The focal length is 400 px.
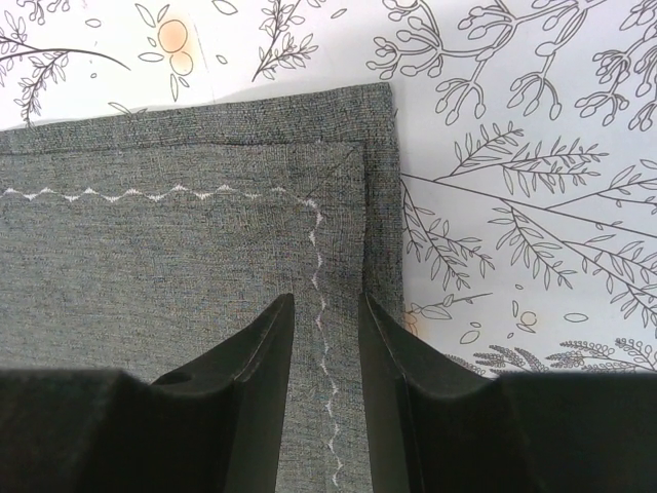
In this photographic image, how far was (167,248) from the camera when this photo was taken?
0.603ft

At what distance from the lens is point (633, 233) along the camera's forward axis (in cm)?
13.8

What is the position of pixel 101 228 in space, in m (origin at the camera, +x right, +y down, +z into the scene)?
(-0.107, -0.011, 0.189)

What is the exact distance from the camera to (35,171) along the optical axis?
188mm

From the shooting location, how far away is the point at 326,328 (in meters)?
0.176

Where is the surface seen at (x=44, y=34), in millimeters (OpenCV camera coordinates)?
(-118, -90, 166)

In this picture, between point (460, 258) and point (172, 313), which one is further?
point (172, 313)

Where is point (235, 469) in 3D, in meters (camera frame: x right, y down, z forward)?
(-0.015, 0.036, 0.066)

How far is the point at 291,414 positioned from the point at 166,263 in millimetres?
94

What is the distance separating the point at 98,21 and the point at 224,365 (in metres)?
0.155

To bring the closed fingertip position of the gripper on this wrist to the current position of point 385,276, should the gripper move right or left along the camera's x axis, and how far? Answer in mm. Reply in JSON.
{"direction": "right", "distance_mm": 24}

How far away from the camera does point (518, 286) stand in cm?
15.3

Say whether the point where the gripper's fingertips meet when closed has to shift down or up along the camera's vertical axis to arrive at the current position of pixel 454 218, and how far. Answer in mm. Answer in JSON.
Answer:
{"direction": "up", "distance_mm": 31}

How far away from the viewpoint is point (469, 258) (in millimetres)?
155

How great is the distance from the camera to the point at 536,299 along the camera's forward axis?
15.3 cm

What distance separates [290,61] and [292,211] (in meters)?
0.056

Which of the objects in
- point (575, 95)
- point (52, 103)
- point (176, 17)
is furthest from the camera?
point (52, 103)

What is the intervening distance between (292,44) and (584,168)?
0.111 meters

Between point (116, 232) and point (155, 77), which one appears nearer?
point (155, 77)

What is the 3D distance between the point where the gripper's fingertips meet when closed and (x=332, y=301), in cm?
2.2

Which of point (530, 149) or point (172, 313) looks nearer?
point (530, 149)

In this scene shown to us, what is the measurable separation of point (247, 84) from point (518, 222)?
113mm

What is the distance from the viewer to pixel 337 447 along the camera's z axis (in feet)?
0.644

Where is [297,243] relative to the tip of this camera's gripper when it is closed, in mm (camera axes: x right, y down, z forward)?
(-12, -22, 18)

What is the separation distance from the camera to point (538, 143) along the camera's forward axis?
5.37 inches

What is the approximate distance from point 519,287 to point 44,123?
21.5 cm

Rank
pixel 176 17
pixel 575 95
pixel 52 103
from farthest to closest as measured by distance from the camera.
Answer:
pixel 52 103, pixel 176 17, pixel 575 95
